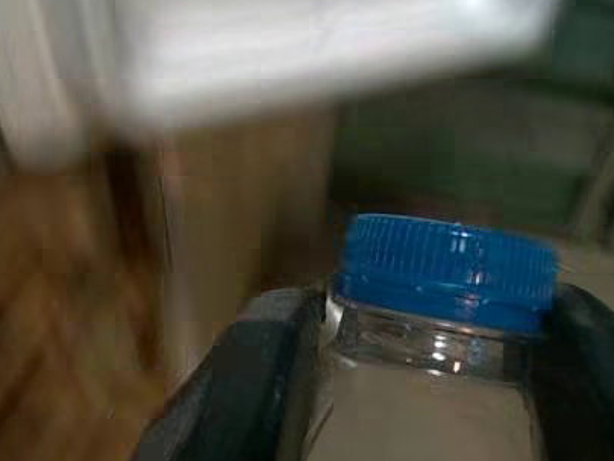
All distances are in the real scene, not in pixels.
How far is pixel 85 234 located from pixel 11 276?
8.8 cm

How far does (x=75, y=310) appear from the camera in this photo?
0.532 metres

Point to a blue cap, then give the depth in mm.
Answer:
(441, 282), 85 mm

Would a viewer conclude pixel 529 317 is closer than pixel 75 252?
Yes

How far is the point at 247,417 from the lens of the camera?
2.54 inches

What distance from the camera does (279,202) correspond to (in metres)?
0.939

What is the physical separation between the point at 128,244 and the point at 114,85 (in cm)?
26.4

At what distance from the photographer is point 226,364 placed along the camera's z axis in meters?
0.074

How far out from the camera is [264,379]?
0.071 meters

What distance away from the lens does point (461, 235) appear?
0.085 metres

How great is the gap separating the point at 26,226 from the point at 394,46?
0.277 m

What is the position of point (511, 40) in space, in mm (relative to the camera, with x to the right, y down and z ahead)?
(142, -132, 419)

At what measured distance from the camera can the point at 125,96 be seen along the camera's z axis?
32.2cm

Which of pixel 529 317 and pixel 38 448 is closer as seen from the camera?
pixel 529 317

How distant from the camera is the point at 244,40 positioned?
35.0 cm

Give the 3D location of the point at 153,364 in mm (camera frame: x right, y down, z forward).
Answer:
(-164, 145, 681)

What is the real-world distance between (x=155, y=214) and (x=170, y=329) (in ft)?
0.541

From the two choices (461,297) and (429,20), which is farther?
(429,20)
